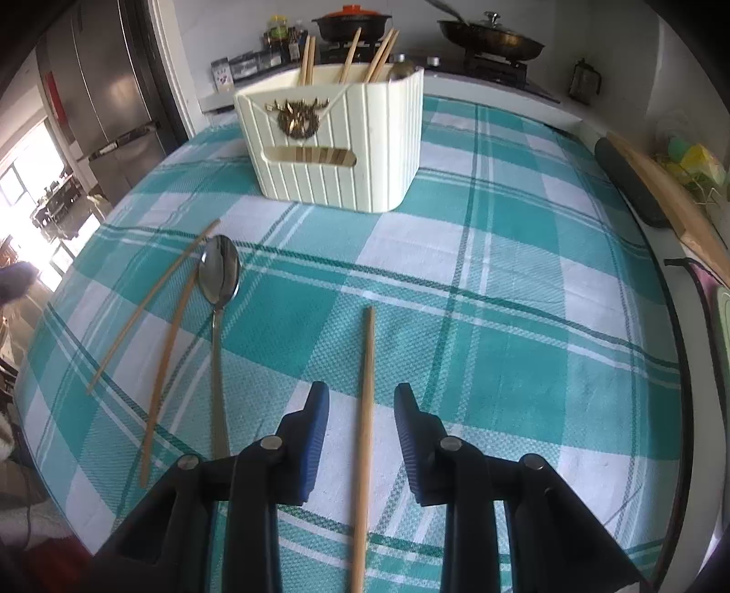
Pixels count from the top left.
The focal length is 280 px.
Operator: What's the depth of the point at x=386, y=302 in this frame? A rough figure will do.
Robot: Estimated at 20cm.
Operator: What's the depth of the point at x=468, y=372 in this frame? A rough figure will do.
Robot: Estimated at 17cm.
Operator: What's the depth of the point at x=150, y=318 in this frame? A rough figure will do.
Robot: Estimated at 21cm.
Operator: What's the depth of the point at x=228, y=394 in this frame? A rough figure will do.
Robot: Estimated at 17cm.
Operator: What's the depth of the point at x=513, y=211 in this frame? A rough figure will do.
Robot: Estimated at 25cm.
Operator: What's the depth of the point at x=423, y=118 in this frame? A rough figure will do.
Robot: Estimated at 40cm.
